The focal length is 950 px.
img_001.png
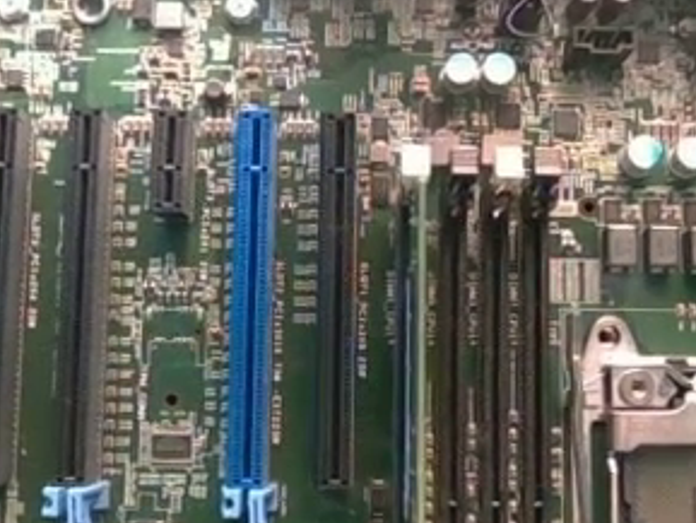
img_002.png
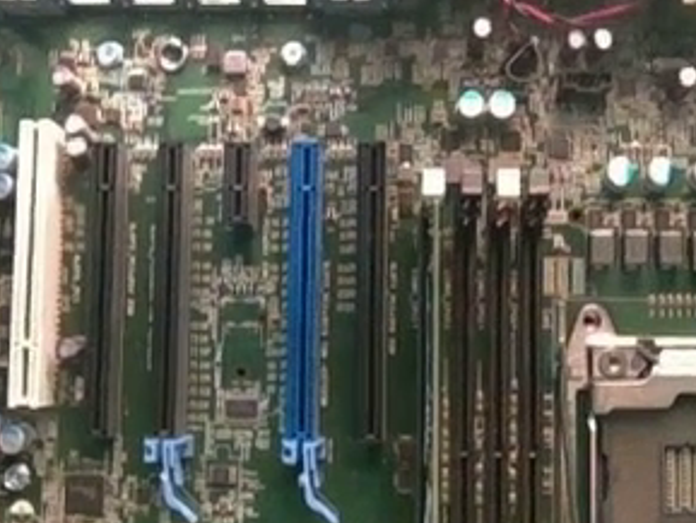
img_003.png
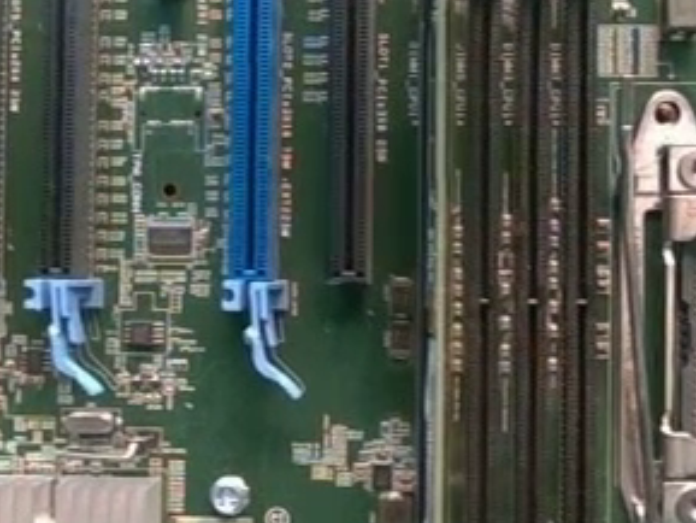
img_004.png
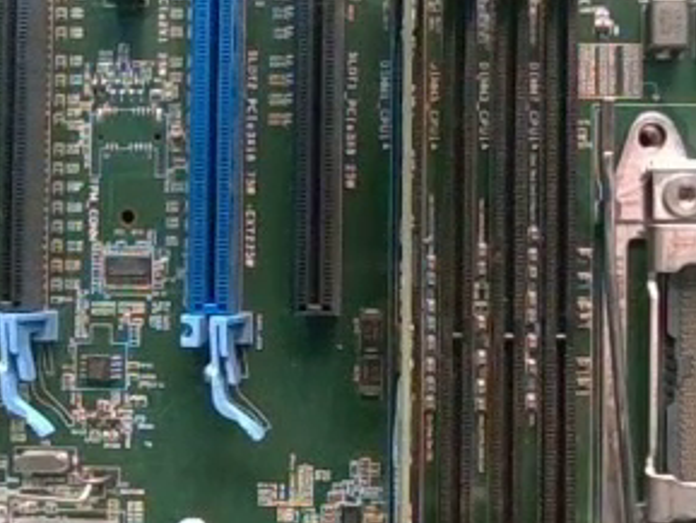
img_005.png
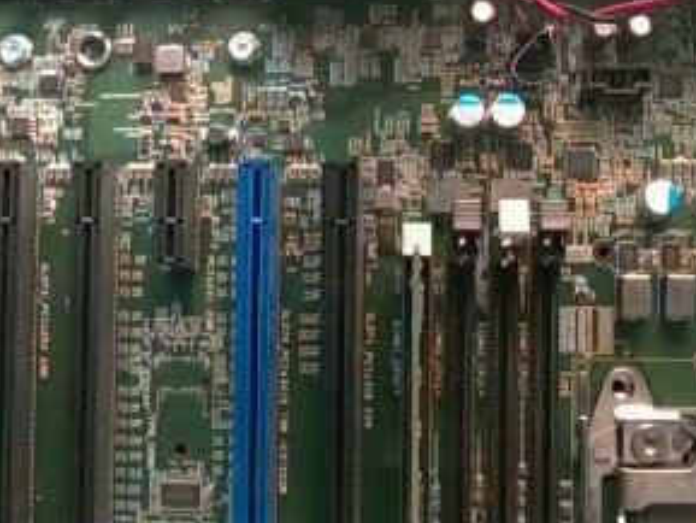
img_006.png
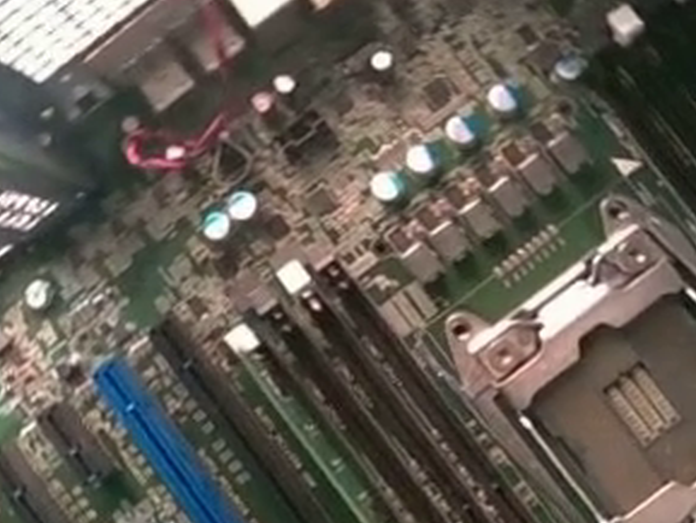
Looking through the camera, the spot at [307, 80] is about 28.1 centimeters away.
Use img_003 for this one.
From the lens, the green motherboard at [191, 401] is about 20.8 centimeters away.
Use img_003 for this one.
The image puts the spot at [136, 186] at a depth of 21.0 centimeters.
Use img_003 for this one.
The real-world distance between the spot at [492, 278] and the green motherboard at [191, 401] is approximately 7.0 centimeters.
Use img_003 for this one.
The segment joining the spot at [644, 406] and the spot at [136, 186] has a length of 11.9 centimeters.
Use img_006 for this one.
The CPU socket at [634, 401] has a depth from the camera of 26.7 centimeters.
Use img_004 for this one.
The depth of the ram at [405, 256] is 19.0 centimeters.
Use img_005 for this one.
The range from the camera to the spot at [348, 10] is 23.8 centimeters.
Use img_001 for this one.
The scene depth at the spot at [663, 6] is 24.6 centimeters.
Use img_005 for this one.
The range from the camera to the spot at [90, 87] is 24.3 centimeters.
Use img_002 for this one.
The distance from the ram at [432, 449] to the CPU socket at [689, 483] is 8.4 centimeters.
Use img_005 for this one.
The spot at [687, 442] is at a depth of 22.3 centimeters.
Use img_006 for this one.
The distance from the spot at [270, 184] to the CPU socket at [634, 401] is 12.2 centimeters.
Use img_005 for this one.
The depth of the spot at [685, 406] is 22.6 centimeters.
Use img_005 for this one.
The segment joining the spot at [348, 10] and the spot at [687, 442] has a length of 13.4 centimeters.
